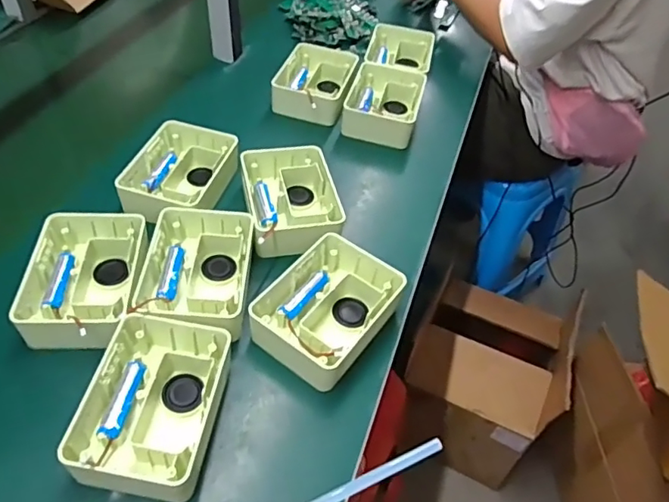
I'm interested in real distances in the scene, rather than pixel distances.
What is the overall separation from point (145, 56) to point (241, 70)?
0.963 meters

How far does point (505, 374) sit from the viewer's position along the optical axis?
106.0 centimetres

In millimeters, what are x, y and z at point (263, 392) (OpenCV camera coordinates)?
(-69, 138, 520)

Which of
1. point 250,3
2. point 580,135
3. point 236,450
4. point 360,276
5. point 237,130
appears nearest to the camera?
point 236,450

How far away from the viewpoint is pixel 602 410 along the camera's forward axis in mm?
1043

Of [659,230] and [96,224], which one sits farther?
[659,230]

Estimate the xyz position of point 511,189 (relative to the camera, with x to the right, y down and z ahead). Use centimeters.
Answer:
(38.7, -13.5, 118.3)

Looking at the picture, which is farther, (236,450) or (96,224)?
(96,224)

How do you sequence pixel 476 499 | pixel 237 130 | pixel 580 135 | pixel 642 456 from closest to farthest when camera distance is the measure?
pixel 237 130
pixel 642 456
pixel 580 135
pixel 476 499

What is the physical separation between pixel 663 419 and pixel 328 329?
654 millimetres

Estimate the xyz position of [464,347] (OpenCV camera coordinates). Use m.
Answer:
(0.257, 0.192, 1.083)

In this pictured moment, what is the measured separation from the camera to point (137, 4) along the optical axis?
1261 millimetres

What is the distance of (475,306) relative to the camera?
117.9 centimetres

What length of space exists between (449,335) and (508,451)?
24.3 cm

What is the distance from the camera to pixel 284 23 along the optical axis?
1.003 m

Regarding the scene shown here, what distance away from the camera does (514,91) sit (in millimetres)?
1067

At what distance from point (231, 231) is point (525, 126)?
0.721 meters

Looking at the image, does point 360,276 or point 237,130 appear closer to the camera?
point 360,276

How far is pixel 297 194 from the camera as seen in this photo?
69.0cm

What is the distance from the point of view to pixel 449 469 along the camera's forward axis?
3.866 ft

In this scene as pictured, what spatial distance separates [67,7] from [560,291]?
54.19 inches

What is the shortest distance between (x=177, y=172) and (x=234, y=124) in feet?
0.626

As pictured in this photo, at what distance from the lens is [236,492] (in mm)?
452
